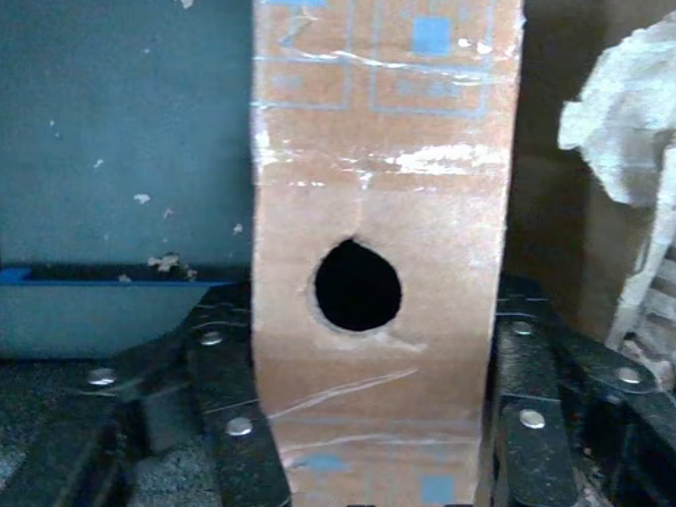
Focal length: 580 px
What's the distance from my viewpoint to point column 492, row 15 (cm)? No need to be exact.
10
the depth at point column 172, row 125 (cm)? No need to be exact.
30
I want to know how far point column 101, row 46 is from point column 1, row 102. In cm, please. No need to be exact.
6
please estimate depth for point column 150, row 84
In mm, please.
290
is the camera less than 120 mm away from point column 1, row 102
No.
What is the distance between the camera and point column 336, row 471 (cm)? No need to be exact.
12
